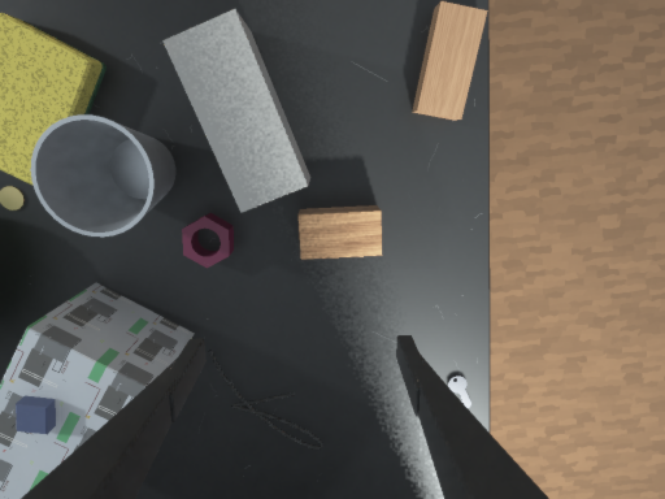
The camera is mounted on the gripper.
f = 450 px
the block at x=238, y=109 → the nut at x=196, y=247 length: 133 mm
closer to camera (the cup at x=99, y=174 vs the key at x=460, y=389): the cup
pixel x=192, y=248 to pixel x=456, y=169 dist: 234 mm
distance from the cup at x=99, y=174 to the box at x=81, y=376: 156 mm
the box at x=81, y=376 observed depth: 316 mm
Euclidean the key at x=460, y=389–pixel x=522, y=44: 857 mm
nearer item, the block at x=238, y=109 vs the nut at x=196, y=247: the block
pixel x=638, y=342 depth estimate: 1167 mm
